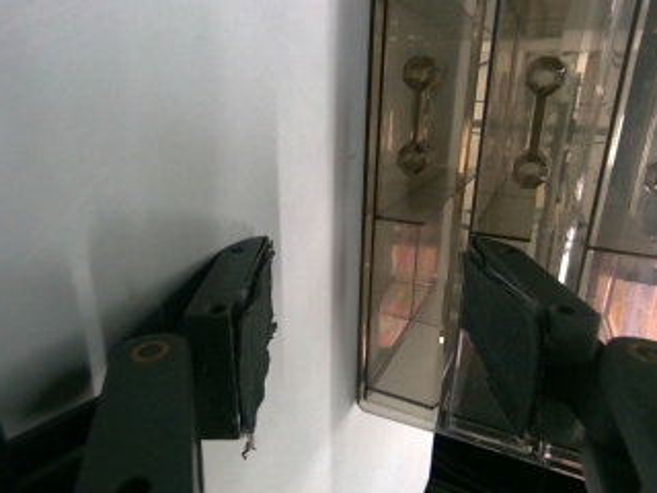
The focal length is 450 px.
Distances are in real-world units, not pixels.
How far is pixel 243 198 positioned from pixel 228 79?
0.080ft

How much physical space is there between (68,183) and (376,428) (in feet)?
0.664

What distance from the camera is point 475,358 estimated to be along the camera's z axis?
0.158 metres

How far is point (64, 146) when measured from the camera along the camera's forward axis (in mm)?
60

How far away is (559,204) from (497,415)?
0.079 metres

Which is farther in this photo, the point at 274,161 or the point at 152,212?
the point at 274,161

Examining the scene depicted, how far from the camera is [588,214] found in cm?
12.9

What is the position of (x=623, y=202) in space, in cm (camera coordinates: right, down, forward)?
(8.2, -1.2, 12.4)

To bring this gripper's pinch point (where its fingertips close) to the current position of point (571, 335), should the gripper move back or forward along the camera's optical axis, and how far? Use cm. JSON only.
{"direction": "back", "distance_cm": 4.4}

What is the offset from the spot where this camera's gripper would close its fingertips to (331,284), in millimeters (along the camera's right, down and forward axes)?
(-8, 6, 35)

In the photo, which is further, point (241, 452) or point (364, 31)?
point (364, 31)

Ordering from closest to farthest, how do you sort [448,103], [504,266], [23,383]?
1. [23,383]
2. [504,266]
3. [448,103]

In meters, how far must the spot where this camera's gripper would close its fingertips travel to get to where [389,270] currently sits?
0.051

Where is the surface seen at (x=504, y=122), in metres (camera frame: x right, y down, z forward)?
(0.051, -0.036, 0.130)

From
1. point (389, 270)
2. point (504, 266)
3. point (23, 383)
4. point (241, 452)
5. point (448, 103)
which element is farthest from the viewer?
point (389, 270)

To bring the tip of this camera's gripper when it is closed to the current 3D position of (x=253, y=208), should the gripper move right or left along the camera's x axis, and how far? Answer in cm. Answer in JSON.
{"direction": "left", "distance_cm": 2.6}

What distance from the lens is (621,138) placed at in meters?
0.119

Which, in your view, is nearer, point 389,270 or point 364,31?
point 364,31

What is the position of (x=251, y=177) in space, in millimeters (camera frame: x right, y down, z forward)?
(-17, -15, 99)

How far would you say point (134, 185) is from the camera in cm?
7.1

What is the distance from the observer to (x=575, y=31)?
0.386 ft

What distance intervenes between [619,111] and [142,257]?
0.402 feet

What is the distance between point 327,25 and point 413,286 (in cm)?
8.9

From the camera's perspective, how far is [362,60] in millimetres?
140

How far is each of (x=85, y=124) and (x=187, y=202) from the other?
0.024 m

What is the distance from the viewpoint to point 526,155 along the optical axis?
130 mm

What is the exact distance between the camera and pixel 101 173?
6.6cm
